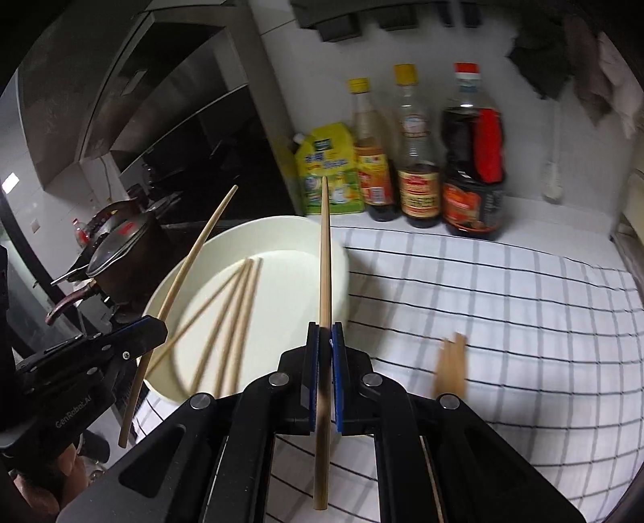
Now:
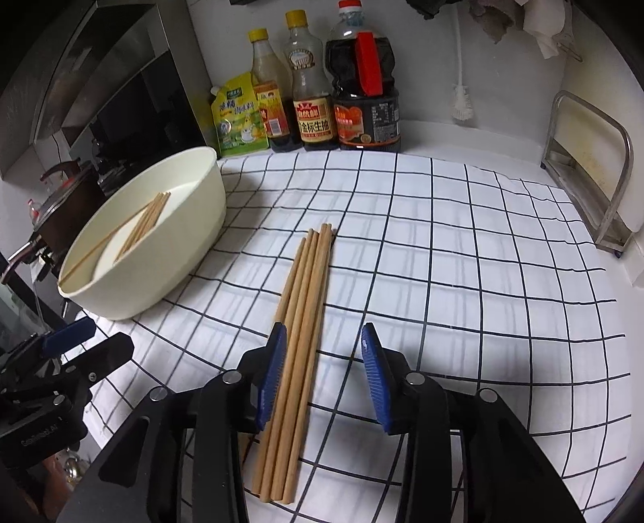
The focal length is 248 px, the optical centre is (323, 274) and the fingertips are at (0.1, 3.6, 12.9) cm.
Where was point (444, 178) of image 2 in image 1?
[546, 276]
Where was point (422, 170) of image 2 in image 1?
[529, 267]
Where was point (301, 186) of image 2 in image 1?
[420, 277]
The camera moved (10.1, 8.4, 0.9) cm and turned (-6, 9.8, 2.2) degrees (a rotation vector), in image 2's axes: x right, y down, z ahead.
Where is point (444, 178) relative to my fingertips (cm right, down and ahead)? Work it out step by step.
Match in image 1: (546, 276)
Lens distortion: too large to triangulate
Estimated depth: about 26.3 cm
Right of the camera: about 14.9 cm
Down from the camera: about -11.8 cm
From the fingertips = (right, down, depth) - fingertips = (14.9, -11.8, 26.3) - (0.1, 3.6, 12.9) = (14.8, -15.4, 13.4) cm
Between the fingers? no
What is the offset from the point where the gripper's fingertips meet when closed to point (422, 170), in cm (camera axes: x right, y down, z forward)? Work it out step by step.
Match in image 1: (529, 267)
Lens distortion: too large to triangulate
Estimated depth: about 27.5 cm
Right of the camera: about 12.5 cm
Down from the camera: about -13.1 cm
From the fingertips = (right, down, depth) - fingertips = (12.5, -13.1, 27.5) - (0.1, 3.6, 12.9) = (12.4, -16.7, 14.6) cm
Between the fingers? no
